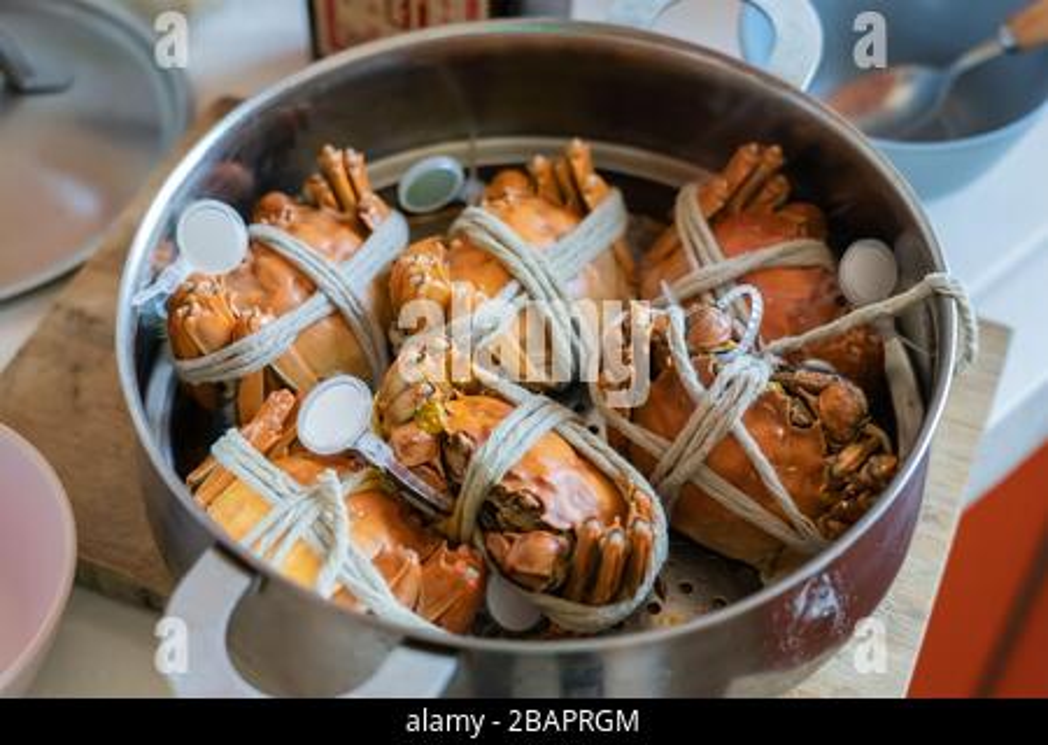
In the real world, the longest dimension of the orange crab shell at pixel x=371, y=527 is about 9.4 cm.
